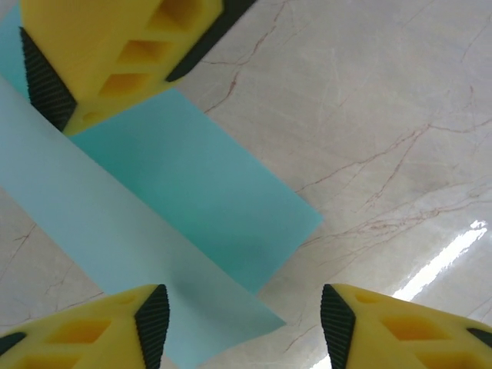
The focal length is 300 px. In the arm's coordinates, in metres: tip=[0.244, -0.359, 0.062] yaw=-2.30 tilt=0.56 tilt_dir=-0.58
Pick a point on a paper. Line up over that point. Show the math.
Paper: pixel (192, 200)
Where the gripper would land: (252, 273)
Offset right in the picture ~ -0.028 m
Offset up in the picture ~ 0.033 m
Picture right, in the arm's axes = (cos(yaw), sin(yaw)) = (cos(-2.30), sin(-2.30)) = (-0.666, -0.746)
Picture up, in the arm's axes = (-sin(yaw), cos(yaw)) = (0.746, -0.666)
Move = offset right * picture right + offset up * picture up = -0.028 * (-0.666, -0.746) + 0.033 * (0.746, -0.666) = (0.043, -0.001) m
Goal = tip + move = (0.244, -0.359) + (0.043, -0.001) = (0.287, -0.360) m
Length of the move = sqrt(0.043**2 + (-0.001)**2) = 0.043 m
Already lined up (within 0.02 m)? 0.043 >= 0.02, so no
